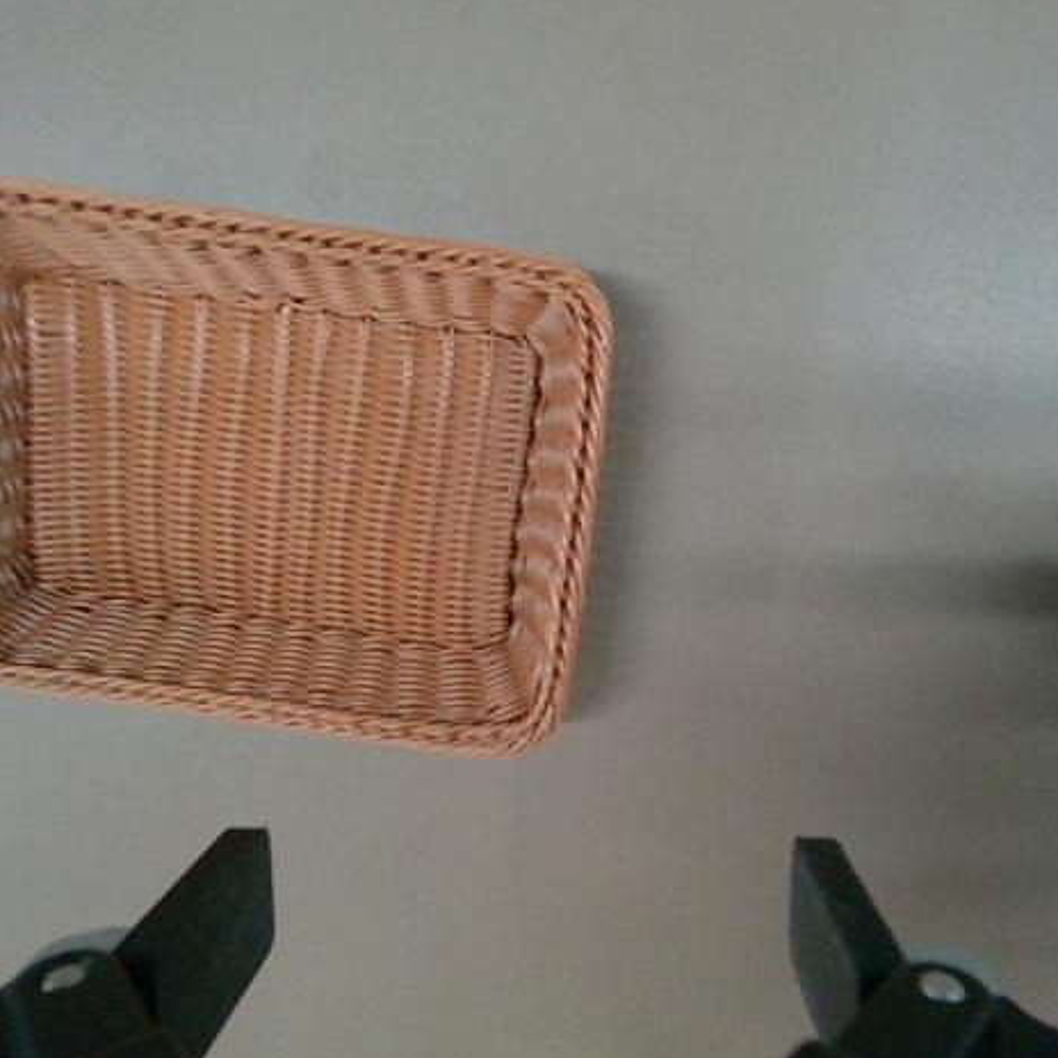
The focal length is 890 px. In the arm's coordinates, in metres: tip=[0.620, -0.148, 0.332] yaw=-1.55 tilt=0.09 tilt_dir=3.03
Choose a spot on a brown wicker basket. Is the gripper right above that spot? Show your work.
Brown wicker basket: at (249, 466)
Where the gripper would land: (574, 577)
Gap right in the image ≈ -0.178 m
Gap up in the image ≈ 0.052 m
Image right, in the arm's axes = (cos(yaw), sin(yaw)) = (cos(-1.55), sin(-1.55)) = (0.021, -1.000)
Image up, in the arm's axes = (-sin(yaw), cos(yaw)) = (1.000, 0.021)
Move = gap right * image right + gap up * image up = -0.178 * (0.021, -1.000) + 0.052 * (1.000, 0.021) = (0.048, 0.179) m
Goal = tip + move = (0.620, -0.148) + (0.048, 0.179) = (0.668, 0.031) m
Distance to move = sqrt(0.048^2 + 0.179^2) = 0.185 m
Lined up (within 0.02 m)? 0.185 >= 0.02, so no
